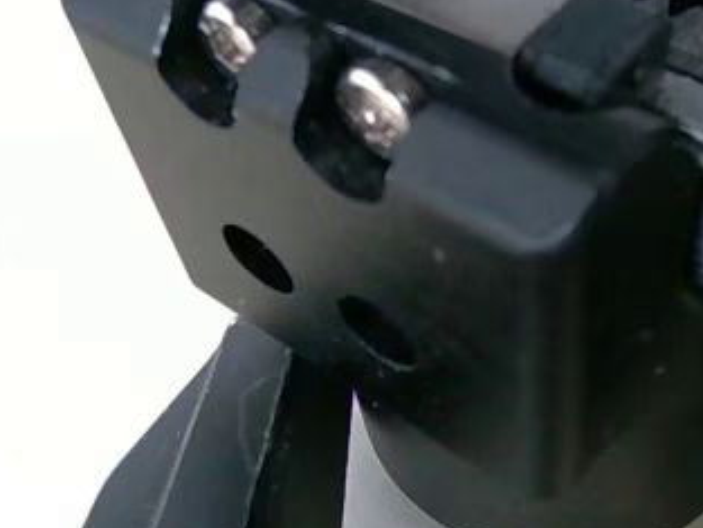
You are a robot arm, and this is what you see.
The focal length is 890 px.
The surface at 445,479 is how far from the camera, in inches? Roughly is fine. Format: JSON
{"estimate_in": 3}
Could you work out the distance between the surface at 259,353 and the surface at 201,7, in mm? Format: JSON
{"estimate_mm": 28}
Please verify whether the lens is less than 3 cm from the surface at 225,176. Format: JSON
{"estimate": false}
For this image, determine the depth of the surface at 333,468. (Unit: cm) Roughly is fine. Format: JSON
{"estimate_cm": 8}
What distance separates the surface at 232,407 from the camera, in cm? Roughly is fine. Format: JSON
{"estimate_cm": 7}
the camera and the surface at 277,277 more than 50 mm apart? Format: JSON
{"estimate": true}
